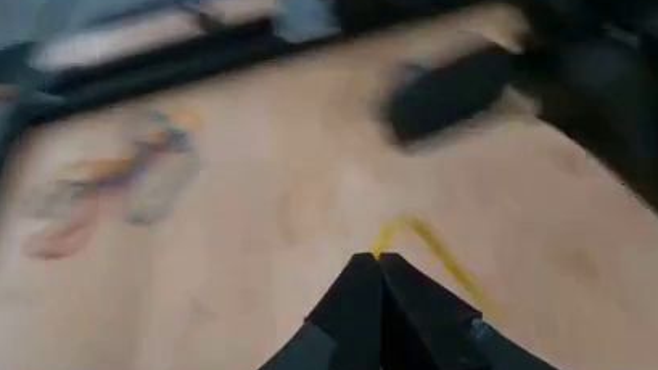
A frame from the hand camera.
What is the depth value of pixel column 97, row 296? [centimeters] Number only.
36.7
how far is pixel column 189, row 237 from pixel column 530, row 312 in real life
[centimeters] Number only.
23.9
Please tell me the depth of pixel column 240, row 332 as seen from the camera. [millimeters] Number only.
321
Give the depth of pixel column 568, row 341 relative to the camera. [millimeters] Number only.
272
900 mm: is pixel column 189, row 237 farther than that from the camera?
No.
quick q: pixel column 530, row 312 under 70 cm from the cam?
Yes.
